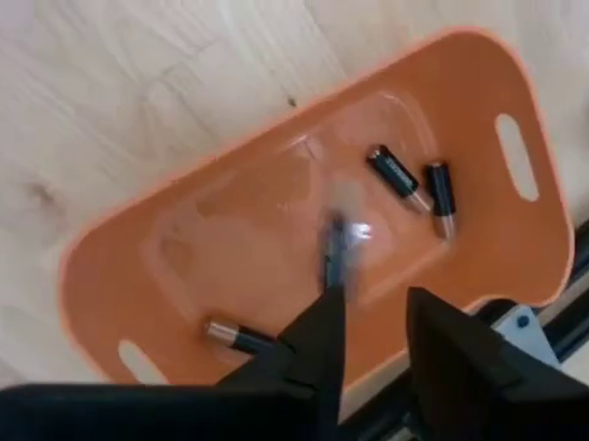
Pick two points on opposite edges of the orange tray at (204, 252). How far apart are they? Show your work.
Actual size ≈ 20.8 cm
Edges: (80, 346), (548, 145)
Size in pixels = sqrt((548 - 80)^2 + (346 - 145)^2) = 509 px
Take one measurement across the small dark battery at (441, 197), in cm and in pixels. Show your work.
Actual size ≈ 4.8 cm
Edges: (434, 162), (450, 237)
Size in pixels = sqrt((450 - 434)^2 + (237 - 162)^2) = 77 px
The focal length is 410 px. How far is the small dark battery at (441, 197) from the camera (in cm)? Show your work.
Distance from the camera = focal length * actual size / size in pixels = 410 * 4.8 / 77 = 25.6 cm
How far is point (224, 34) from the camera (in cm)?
20.7
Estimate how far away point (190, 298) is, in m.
0.230
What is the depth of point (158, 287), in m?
0.223
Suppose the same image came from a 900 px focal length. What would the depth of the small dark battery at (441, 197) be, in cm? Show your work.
Distance from the camera = focal length * actual size / size in pixels = 900 * 4.8 / 77 = 56.1 cm
